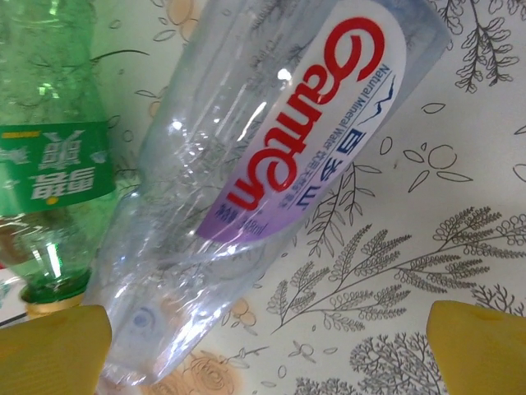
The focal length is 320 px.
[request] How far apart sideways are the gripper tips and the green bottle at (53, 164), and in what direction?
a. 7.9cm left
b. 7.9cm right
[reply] a
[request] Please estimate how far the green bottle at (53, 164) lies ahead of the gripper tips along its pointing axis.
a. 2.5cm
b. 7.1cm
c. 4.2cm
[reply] c
